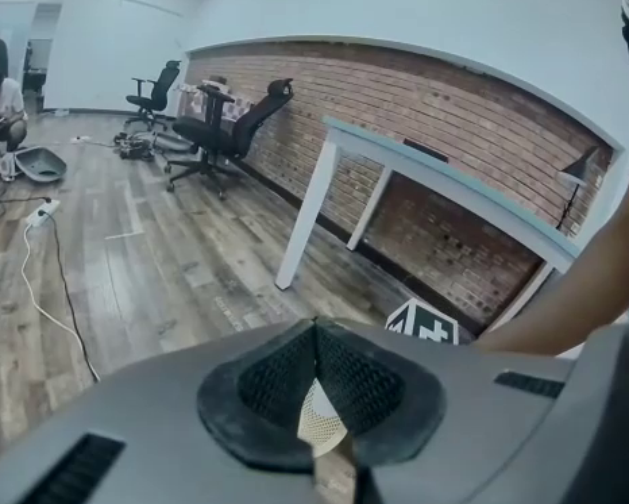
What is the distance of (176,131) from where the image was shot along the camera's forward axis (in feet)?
3.420

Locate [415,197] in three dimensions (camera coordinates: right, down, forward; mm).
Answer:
(646, -331, 1201)

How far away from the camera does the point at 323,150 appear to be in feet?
2.076

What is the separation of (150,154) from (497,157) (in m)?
2.655

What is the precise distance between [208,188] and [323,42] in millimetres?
1577

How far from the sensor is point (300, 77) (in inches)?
54.99

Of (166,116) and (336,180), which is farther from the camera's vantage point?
(166,116)

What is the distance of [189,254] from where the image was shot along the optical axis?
89.8 cm

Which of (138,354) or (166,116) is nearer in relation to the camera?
(138,354)

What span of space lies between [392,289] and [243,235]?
38.97 inches

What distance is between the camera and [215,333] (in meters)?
0.674

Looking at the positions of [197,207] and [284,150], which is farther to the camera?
[284,150]

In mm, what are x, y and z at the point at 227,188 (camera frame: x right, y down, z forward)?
(-747, -528, 1603)

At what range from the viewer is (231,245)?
3.532ft

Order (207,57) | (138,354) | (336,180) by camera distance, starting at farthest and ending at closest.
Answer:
(207,57) → (336,180) → (138,354)

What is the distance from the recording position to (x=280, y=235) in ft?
4.374

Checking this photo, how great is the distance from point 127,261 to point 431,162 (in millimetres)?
1162

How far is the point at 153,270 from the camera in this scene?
29.03 inches

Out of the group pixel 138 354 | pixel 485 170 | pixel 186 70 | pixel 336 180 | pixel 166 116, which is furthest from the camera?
pixel 166 116

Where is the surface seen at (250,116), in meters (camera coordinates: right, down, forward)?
(-0.523, -1.078, 1.384)

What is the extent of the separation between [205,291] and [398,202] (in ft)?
3.992

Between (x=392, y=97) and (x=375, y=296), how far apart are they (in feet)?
4.190

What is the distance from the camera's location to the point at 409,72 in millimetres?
942
